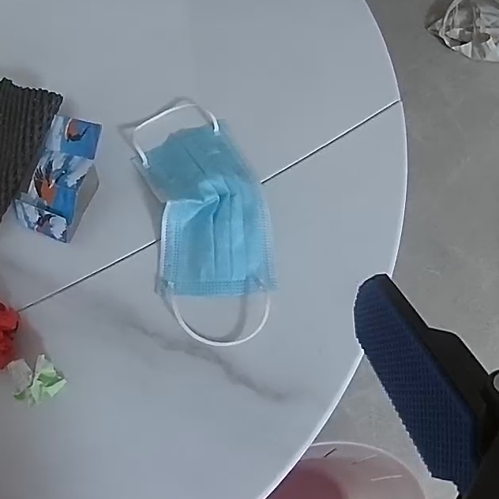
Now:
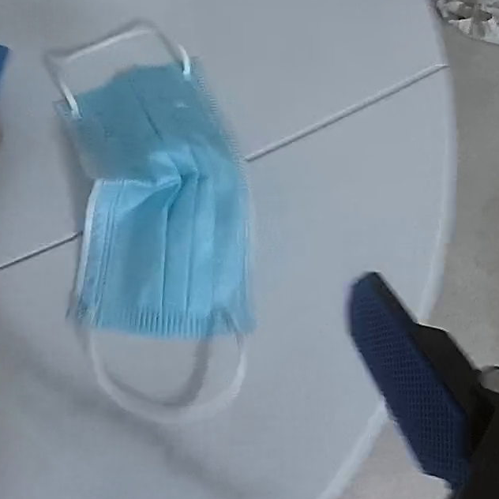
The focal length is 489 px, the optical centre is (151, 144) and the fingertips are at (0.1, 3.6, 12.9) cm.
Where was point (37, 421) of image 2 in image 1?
[141, 359]
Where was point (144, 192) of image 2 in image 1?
[197, 207]
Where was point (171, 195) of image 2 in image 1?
[214, 207]
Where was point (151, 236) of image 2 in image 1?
[204, 234]
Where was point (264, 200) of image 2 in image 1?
[274, 206]
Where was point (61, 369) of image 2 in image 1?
[155, 324]
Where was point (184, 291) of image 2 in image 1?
[228, 267]
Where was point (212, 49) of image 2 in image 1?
[232, 112]
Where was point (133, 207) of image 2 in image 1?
[191, 217]
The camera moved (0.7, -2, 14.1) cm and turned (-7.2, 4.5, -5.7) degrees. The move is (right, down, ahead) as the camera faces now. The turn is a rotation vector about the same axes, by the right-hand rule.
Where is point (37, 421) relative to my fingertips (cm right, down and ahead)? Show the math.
Same point in image 1: (141, 359)
Lens distortion: too large to triangulate
Depth ≈ 19.9 cm
Right of the camera ≈ -5.4 cm
Down from the camera ≈ 13.1 cm
From the fingertips = (right, down, depth) − fingertips = (-5.4, 13.1, 19.9) − (0.1, 3.6, 12.9) = (-5.5, 9.5, 7.0) cm
Is that point where the fingertips would close? no
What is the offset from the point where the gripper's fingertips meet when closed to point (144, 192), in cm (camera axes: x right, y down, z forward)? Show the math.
Same point in image 1: (197, 207)
Lens distortion: small
With the camera's turn undone = (197, 207) rotated by (7.2, -4.5, 5.7) degrees = (155, 147)
Parallax in y = 147 − 192 = -45 px
Pixels from centre = 147 − 144 = 3 px
Depth = (focal length × move down − pixels from centre × move ahead) / parallax = (489 × (-2) − 3 × 14.1) / (-45) = (-978 − 42.3) / (-45) = -1020.3 / (-45) = 22.7 cm
Right of the camera = (x − centre x) × depth / focal length = (144 − 151) × 22.7 / 489 = -0.3 cm
Down from the camera = (y − centre y) × depth / focal length = (192 − 144) × 22.7 / 489 = 2.2 cm
From the fingertips = (right, down, depth) − fingertips = (-0.3, 2.2, 22.7) − (0.1, 3.6, 12.9) = (-0.4, -1.4, 9.8) cm
Is that point where the fingertips would close? no
